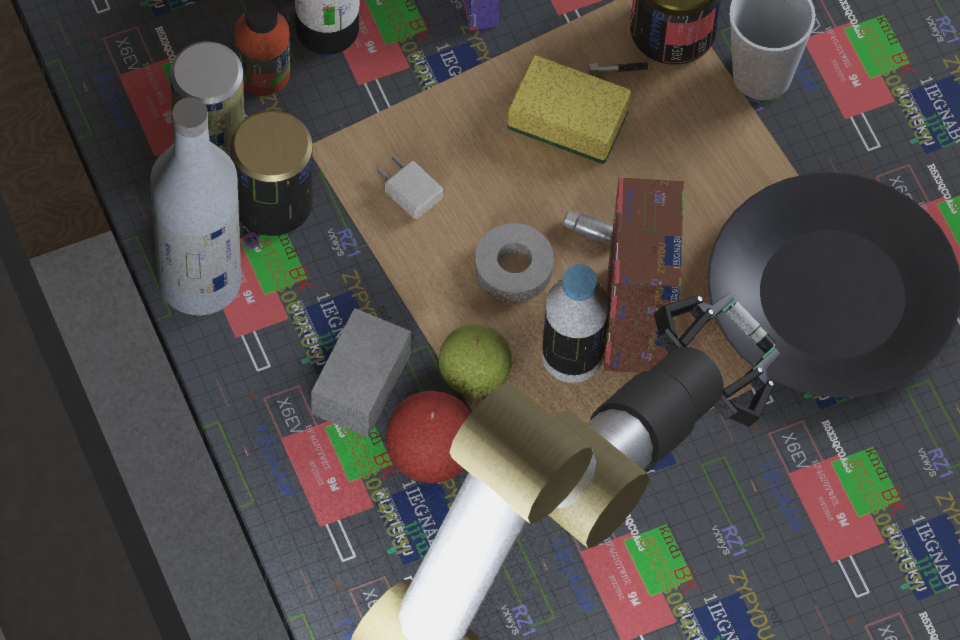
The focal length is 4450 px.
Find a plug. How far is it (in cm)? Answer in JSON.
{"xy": [589, 227], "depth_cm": 408.1}
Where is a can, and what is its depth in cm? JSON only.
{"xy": [273, 172], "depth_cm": 399.3}
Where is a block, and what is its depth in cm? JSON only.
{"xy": [361, 372], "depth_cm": 397.4}
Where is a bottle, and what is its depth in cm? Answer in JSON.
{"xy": [263, 48], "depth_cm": 408.8}
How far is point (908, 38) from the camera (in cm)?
420.7
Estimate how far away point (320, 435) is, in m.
3.996
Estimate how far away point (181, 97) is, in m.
4.020
